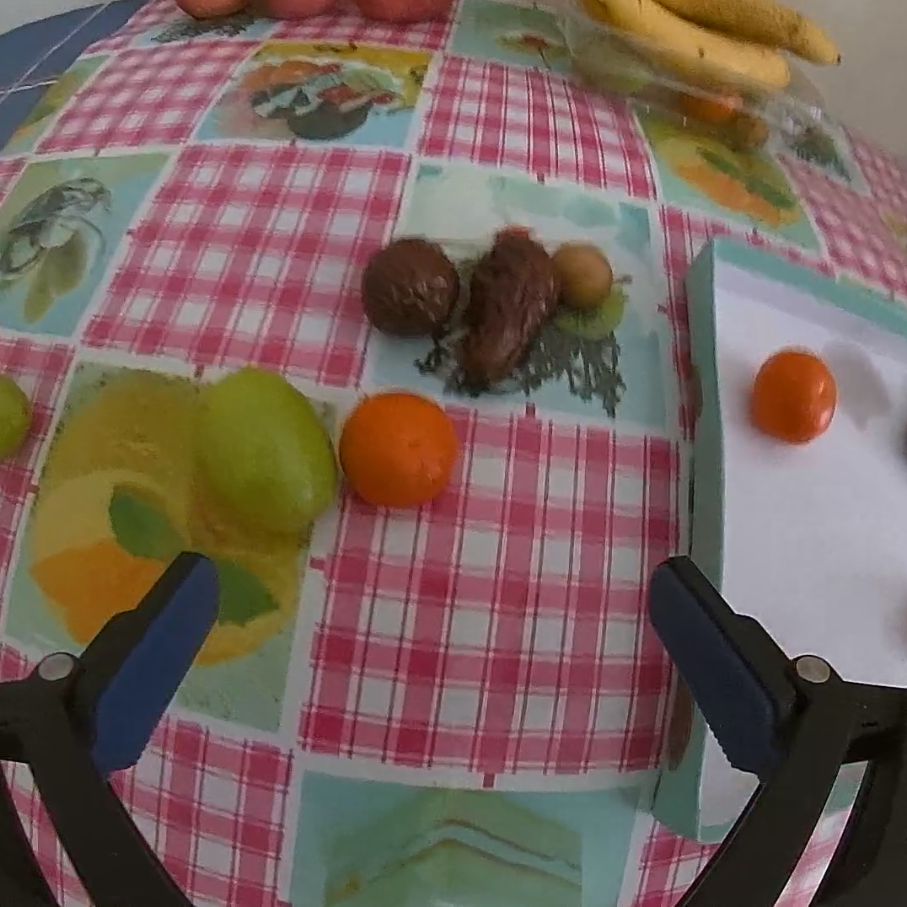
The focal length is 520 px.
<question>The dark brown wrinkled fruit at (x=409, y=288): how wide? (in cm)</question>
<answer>approx. 3.4 cm</answer>
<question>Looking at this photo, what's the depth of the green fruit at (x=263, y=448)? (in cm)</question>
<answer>approx. 13.9 cm</answer>
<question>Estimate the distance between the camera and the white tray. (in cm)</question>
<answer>approx. 16.9 cm</answer>
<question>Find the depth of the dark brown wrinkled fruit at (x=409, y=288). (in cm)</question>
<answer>approx. 17.2 cm</answer>
